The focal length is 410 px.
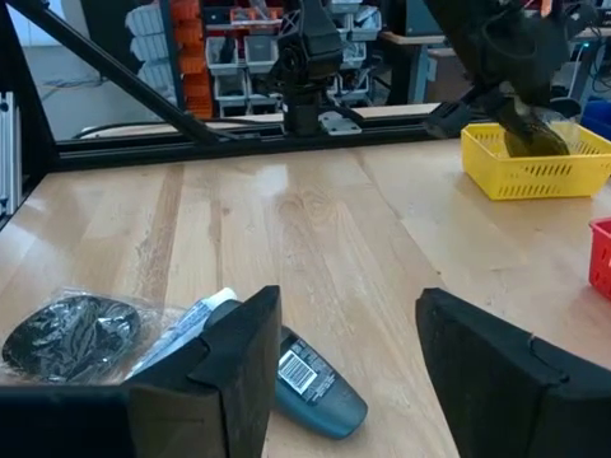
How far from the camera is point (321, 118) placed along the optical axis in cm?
62.4

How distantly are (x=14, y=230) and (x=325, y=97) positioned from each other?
41.6 cm

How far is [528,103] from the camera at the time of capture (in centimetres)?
42.2

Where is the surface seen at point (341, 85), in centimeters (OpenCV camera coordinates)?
(18.6, -73.2, 211.7)

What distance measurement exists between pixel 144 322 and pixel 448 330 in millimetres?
270

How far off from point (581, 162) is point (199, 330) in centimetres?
41.6

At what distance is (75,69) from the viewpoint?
12.085ft

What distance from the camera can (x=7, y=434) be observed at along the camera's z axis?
0.036 meters

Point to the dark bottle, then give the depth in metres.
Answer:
[312,383], 0.237 metres

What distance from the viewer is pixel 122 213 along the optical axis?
45.5 cm

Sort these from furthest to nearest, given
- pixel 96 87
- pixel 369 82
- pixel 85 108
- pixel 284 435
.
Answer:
pixel 96 87
pixel 85 108
pixel 369 82
pixel 284 435

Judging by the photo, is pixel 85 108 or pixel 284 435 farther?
pixel 85 108

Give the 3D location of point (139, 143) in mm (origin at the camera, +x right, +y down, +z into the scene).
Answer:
(-234, -121, 582)

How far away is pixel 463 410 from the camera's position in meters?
0.081

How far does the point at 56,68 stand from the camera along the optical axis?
143.87 inches

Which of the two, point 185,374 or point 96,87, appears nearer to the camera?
point 185,374

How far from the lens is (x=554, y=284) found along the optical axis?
346mm

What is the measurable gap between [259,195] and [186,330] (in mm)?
233
